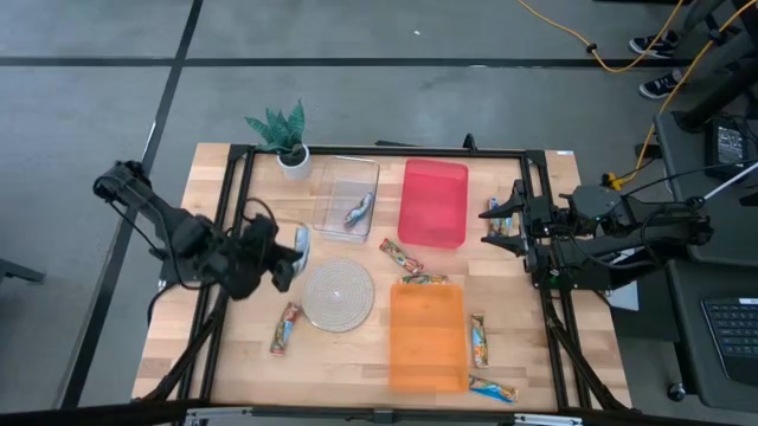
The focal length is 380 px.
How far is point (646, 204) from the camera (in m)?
0.715
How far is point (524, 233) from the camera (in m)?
0.730
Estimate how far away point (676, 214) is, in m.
0.718
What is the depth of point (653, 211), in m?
0.711
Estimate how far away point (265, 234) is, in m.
0.693
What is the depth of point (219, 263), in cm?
60.3
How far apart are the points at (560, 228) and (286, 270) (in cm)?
51.1
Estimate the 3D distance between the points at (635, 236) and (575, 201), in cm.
33.0
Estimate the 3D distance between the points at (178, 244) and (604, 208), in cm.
69.9
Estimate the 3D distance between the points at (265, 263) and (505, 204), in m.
0.481
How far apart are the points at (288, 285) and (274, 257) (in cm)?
6.8
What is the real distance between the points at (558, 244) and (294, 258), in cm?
63.4
